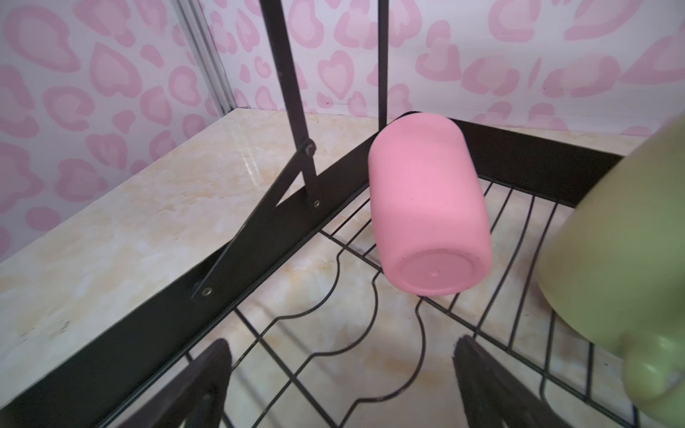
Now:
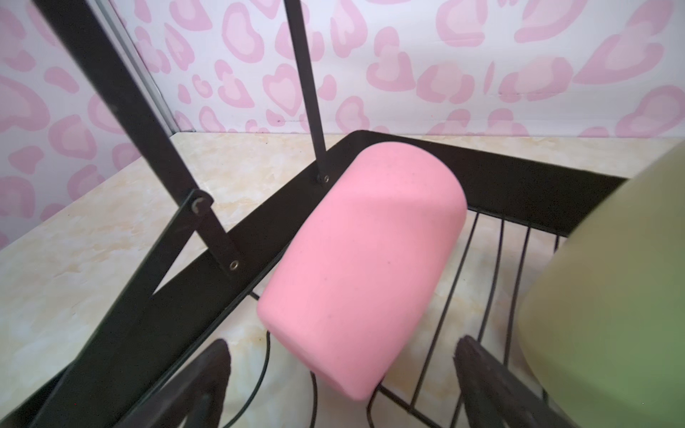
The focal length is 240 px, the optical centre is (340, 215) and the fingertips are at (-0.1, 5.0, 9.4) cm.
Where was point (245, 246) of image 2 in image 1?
[325, 191]
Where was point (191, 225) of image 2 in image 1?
[301, 164]
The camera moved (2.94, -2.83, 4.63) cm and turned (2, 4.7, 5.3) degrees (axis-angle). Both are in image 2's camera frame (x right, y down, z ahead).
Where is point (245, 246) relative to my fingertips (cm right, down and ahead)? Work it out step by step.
Same point in image 1: (325, 191)
Lens distortion: small
Without the rotation = (325, 191) rotated by (-2, -4.7, -5.3) degrees = (303, 202)
Disparity in x = 303 - 245 = 58 px
Pixels from centre = 303 - 340 = -37 px
Depth = (focal length * move right - pixels from centre * move ahead) / disparity = (240 * 2.94 - (-37) * 4.63) / 58 = (705.6 - (-171.31)) / 58 = 876.91 / 58 = 15.1 cm
Right of the camera = (x - centre x) * depth / focal length = (245 - 340) * 15.1 / 240 = -6.0 cm
Down from the camera = (y - centre y) * depth / focal length = (246 - 215) * 15.1 / 240 = 2.0 cm
From the fingertips = (right, down, depth) - fingertips = (-6.0, 2.0, 15.1) - (-0.1, 5.0, 9.4) = (-5.9, -3.0, 5.7) cm
Between the fingers? no
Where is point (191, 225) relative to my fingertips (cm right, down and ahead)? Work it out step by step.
Same point in image 1: (301, 164)
Lens distortion: small
Without the rotation = (301, 164) rotated by (-2, -4.7, -5.3) degrees = (277, 177)
Disparity in x = 277 - 191 = 86 px
Pixels from centre = 277 - 340 = -63 px
Depth = (focal length * move right - pixels from centre * move ahead) / disparity = (240 * 2.94 - (-63) * 4.63) / 86 = (705.6 - (-291.69)) / 86 = 997.29 / 86 = 11.6 cm
Right of the camera = (x - centre x) * depth / focal length = (191 - 340) * 11.6 / 240 = -7.2 cm
Down from the camera = (y - centre y) * depth / focal length = (225 - 215) * 11.6 / 240 = 0.5 cm
From the fingertips = (right, down, depth) - fingertips = (-7.2, 0.5, 11.6) - (-0.1, 5.0, 9.4) = (-7.1, -4.5, 2.2) cm
Between the fingers? no
